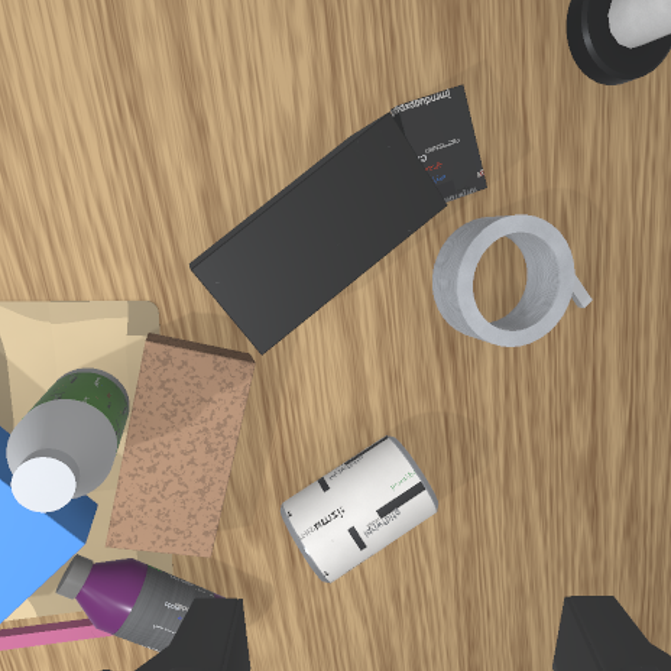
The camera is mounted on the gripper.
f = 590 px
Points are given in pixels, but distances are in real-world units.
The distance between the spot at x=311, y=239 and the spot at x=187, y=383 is 13.8 centimeters.
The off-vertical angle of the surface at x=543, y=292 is 0°.
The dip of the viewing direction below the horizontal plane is 73°.
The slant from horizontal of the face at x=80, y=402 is 89°.
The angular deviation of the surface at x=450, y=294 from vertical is 0°.
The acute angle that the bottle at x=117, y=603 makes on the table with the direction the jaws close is 35°.
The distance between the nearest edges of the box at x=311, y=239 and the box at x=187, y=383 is 1.4 centimeters.
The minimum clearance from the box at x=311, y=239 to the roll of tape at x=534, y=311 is 4.6 centimeters.
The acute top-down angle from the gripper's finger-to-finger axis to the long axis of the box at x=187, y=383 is 74°.
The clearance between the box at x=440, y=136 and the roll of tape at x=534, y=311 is 2.2 centimeters.
